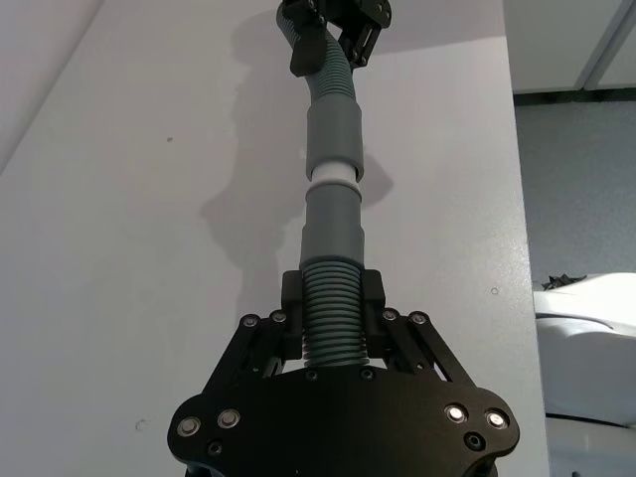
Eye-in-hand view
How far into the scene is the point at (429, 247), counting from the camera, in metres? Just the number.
0.294
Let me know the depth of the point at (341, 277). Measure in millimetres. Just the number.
162
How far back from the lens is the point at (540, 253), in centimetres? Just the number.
93.3
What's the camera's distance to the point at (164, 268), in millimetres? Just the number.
278
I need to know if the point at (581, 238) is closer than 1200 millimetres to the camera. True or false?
true
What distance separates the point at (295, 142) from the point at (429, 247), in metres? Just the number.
0.152
